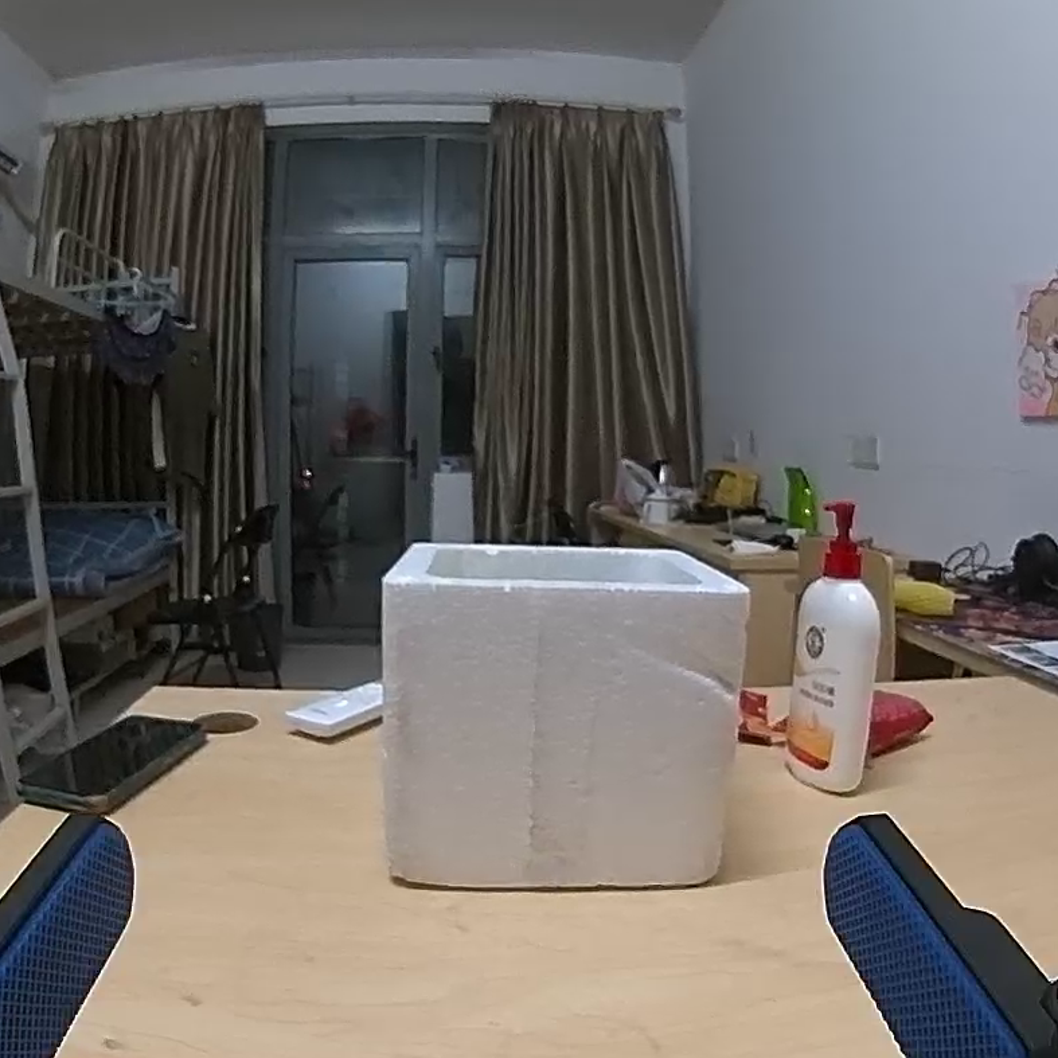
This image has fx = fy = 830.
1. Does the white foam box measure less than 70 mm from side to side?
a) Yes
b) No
b
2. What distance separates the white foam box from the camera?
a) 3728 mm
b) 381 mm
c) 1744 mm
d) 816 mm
b
